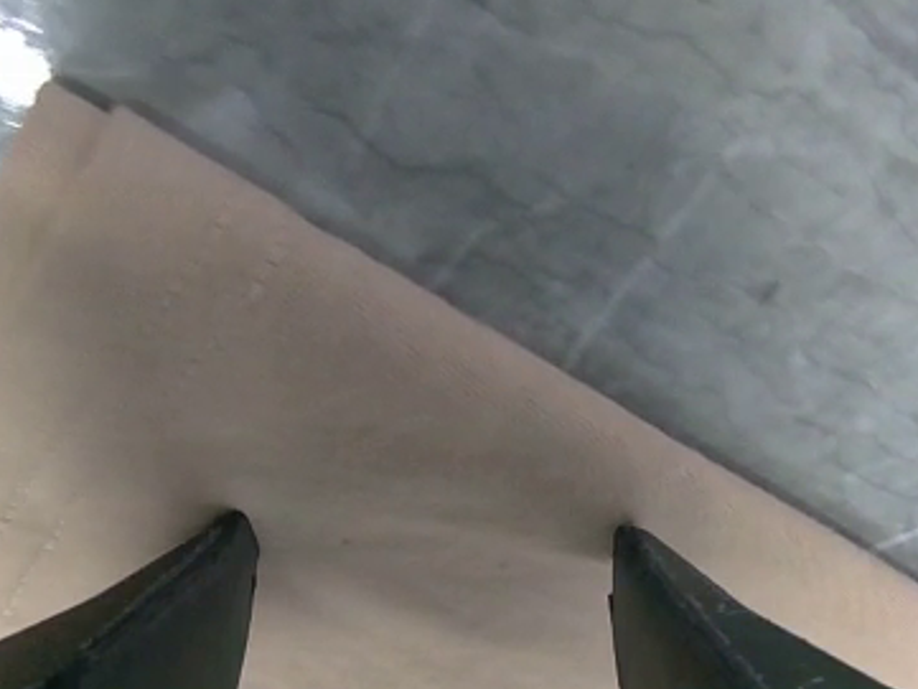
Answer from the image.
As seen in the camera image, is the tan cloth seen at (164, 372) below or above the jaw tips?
above

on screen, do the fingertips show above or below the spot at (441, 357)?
below

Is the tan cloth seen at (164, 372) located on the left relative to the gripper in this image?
yes

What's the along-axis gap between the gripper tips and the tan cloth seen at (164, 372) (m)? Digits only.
0.010

